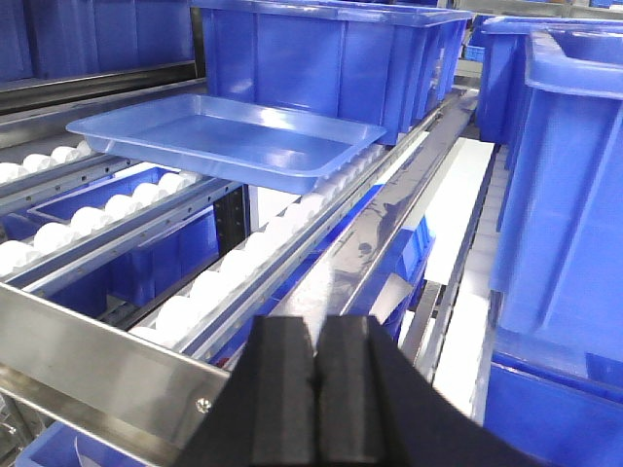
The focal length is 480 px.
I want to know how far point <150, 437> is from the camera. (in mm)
282 mm
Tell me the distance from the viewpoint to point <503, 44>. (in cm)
68.2 cm
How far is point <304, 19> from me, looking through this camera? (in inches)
25.6 in
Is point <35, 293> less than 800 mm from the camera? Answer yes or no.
yes
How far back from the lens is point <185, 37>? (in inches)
36.2 in
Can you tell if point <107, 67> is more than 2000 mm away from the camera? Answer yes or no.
no
